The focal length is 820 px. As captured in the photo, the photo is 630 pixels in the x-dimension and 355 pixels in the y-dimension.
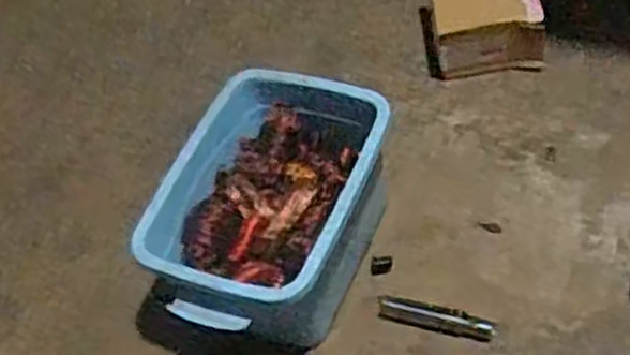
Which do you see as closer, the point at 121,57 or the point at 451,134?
the point at 451,134

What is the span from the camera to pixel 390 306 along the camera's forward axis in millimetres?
887

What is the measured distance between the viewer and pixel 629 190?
0.91 metres

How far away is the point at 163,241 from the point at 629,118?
54.5 cm

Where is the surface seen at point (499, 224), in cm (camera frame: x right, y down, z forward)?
(21.1, 5.4, 92.8)

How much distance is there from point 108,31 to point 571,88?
64.4 cm

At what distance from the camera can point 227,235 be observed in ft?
2.89

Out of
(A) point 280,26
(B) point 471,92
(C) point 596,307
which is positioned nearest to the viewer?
(C) point 596,307

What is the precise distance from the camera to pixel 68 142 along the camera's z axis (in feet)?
3.76

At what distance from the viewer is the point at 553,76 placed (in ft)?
3.24

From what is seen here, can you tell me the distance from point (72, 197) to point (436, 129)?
46.8cm

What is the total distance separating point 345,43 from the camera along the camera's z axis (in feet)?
3.66

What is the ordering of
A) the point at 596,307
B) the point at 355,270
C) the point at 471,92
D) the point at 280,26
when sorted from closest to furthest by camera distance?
1. the point at 596,307
2. the point at 355,270
3. the point at 471,92
4. the point at 280,26

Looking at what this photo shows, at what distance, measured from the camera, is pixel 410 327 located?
871 millimetres

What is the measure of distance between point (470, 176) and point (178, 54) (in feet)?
1.46

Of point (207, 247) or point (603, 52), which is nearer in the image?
point (207, 247)

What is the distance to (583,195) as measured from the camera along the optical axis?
0.92 metres

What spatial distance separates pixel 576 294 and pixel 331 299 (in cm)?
25.9

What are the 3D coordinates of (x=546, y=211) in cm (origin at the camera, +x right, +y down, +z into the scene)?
(26.6, 3.9, 92.3)

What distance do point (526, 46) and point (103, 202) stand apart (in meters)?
0.56

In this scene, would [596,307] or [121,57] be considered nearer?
[596,307]

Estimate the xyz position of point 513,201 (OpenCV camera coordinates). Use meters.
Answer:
(0.230, 0.027, 0.938)

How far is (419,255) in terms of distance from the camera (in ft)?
3.03
